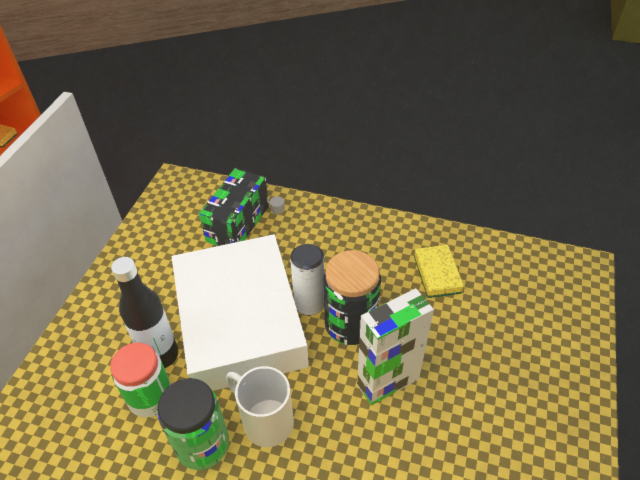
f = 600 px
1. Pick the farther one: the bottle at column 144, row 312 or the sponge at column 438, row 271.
sponge
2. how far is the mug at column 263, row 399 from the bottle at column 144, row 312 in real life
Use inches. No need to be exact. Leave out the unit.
9
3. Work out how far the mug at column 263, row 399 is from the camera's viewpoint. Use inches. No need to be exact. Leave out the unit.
36
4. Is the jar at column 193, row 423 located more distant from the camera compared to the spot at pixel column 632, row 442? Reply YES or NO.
NO.
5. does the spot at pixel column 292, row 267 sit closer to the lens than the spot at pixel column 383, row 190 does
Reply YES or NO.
YES.
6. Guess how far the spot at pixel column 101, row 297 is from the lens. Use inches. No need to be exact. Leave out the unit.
42
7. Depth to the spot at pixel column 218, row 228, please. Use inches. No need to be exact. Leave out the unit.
43
